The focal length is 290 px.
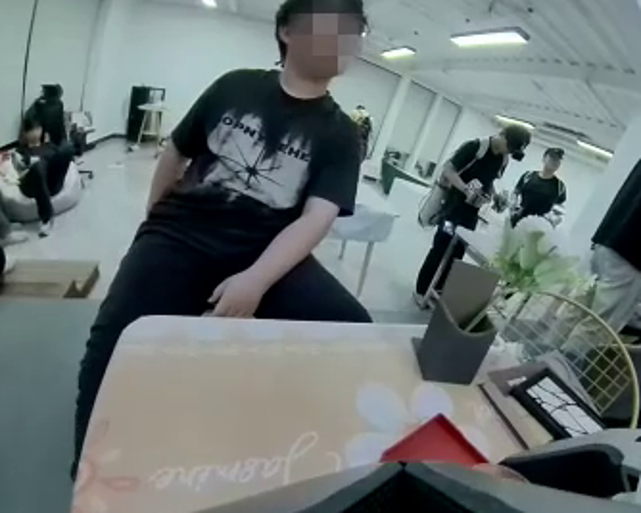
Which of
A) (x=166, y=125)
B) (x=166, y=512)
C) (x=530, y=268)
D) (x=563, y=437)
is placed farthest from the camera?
(x=166, y=125)

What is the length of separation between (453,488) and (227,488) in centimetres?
22.4

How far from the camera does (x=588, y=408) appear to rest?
0.270 metres

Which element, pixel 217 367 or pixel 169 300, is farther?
pixel 169 300

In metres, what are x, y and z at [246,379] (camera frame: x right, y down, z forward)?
(-0.088, 0.134, 0.312)

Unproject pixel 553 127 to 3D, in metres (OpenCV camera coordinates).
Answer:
(3.906, -2.556, 4.056)

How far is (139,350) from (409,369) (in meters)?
0.346

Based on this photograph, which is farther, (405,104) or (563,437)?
(405,104)

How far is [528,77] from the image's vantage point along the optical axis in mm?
3325

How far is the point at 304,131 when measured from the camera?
0.738m

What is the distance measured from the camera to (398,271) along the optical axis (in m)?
2.856

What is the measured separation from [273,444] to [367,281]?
2333 mm

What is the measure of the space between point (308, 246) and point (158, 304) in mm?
362

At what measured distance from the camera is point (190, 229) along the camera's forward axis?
69.9 centimetres

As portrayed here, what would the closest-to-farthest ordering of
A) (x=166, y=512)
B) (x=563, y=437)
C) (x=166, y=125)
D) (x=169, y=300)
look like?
(x=166, y=512), (x=563, y=437), (x=169, y=300), (x=166, y=125)

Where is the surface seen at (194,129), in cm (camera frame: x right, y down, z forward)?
(-32.9, -32.9, 75.5)

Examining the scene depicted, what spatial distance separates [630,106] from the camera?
212.3 centimetres

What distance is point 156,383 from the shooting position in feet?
0.932

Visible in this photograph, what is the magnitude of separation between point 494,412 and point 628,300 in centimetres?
121.9

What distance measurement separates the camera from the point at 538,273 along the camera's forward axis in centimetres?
33.9

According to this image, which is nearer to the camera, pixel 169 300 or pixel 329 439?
pixel 329 439

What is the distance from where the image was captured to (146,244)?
26.35 inches

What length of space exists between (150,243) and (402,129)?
581.2cm
